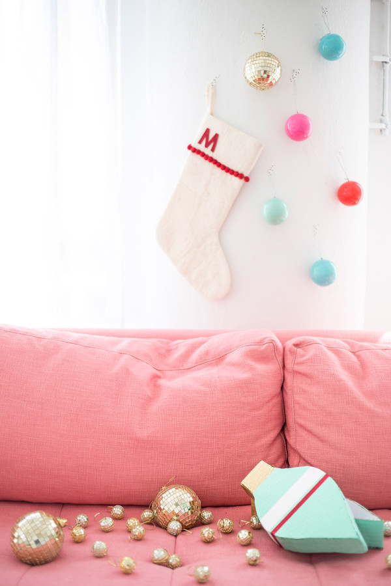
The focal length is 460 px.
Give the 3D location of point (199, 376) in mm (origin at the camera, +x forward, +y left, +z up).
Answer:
(1129, -11, -206)

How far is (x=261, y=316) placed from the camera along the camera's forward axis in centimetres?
174

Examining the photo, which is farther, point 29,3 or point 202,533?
point 29,3

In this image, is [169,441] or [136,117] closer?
[169,441]

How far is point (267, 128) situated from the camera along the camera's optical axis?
1677 mm

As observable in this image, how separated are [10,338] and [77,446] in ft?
1.07

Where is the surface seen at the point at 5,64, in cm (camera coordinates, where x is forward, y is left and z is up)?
(173, 72, 87)

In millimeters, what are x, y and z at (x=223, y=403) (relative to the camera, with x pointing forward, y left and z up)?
(1069, -67, -260)

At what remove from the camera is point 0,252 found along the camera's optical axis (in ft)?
5.85

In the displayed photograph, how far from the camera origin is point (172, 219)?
5.67ft

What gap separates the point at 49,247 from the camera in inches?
70.5

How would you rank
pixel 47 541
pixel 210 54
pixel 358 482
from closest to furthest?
pixel 47 541 → pixel 358 482 → pixel 210 54

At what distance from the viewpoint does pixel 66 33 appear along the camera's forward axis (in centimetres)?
175

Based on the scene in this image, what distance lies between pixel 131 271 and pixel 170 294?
0.26 metres

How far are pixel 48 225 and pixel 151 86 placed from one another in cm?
67

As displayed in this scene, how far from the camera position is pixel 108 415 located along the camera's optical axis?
1.05 m

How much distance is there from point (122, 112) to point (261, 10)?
665mm

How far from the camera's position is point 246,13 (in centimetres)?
165

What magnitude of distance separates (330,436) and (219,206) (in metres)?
0.95

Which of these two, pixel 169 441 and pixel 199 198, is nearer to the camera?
pixel 169 441

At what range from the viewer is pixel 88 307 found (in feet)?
6.00

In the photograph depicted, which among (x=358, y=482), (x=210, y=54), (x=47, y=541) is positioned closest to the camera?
(x=47, y=541)

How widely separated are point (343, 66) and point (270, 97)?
0.95 feet
